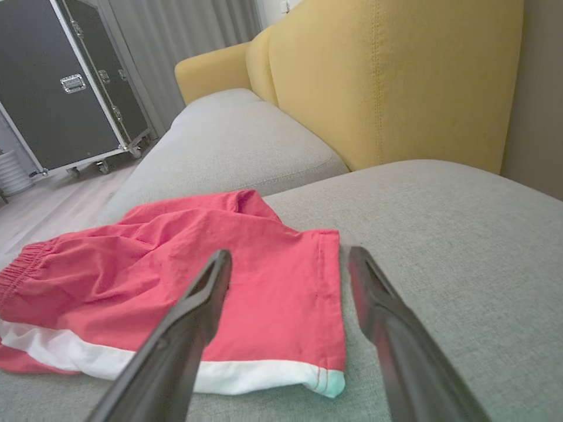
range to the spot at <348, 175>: 461 mm.
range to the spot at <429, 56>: 486 mm.
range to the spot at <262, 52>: 1519 mm.
